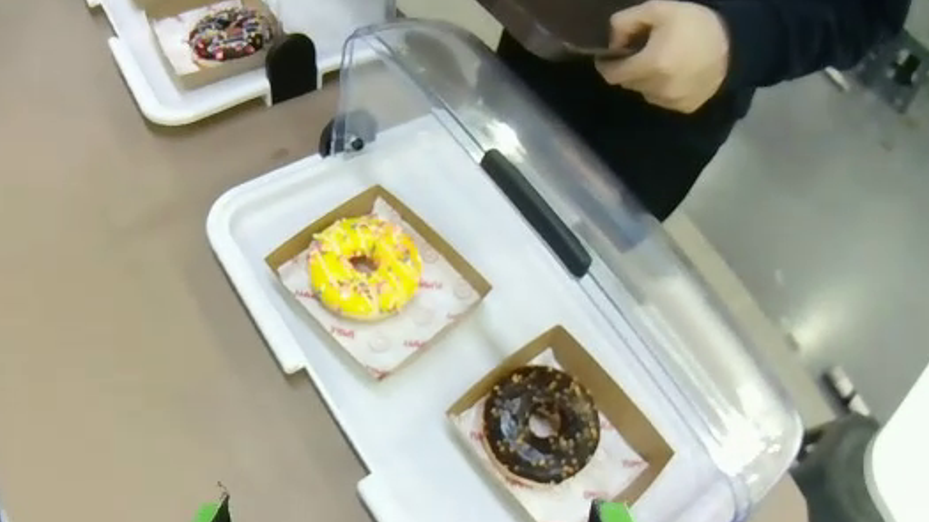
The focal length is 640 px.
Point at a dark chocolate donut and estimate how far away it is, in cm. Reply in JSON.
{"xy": [544, 395], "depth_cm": 47.5}
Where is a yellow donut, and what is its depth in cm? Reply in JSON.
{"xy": [367, 268], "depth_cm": 53.5}
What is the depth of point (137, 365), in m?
0.492
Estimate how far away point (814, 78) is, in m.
2.426
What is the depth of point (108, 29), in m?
0.668
